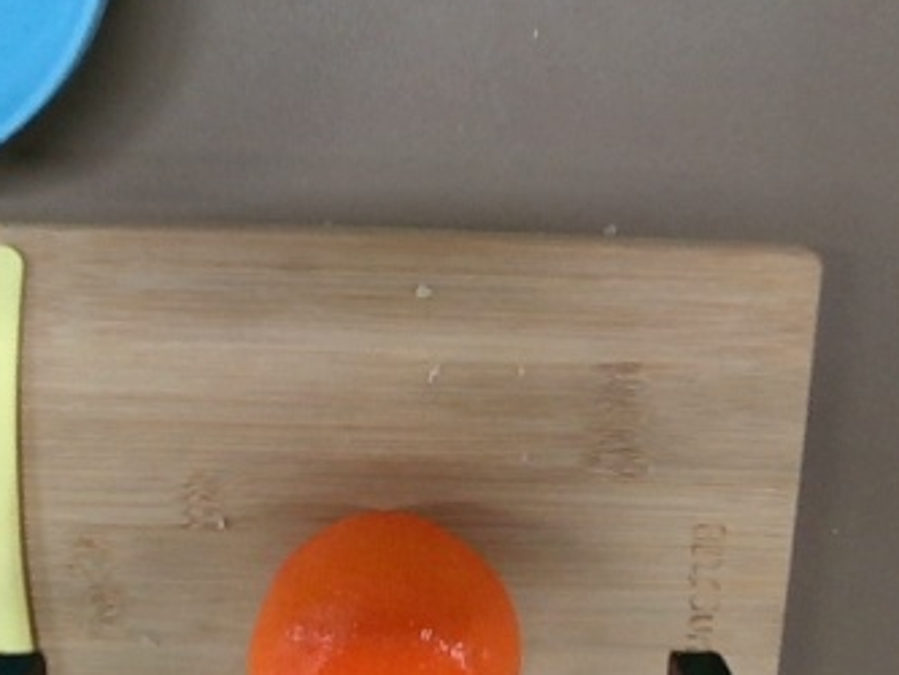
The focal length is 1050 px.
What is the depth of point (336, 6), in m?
0.299
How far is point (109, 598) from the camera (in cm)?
32.0
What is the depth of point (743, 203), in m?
0.311
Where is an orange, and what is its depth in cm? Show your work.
Position in the image: (384, 638)
Edge pixels: (249, 650), (519, 650)
Size in pixels = 519 - 249 = 270 px
Physical size ≈ 7.3 cm
Distance = focal length * physical size / size in pixels = 1050 * 7.3 / 270 = 28.4 cm
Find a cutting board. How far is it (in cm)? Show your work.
Position in the image: (589, 403)
Edge pixels: (31, 568), (787, 573)
Size in pixels = sqrt((787 - 31)^2 + (573 - 568)^2) = 756 px
Physical size ≈ 23.1 cm
Distance = focal length * physical size / size in pixels = 1050 * 23.1 / 756 = 32.1 cm
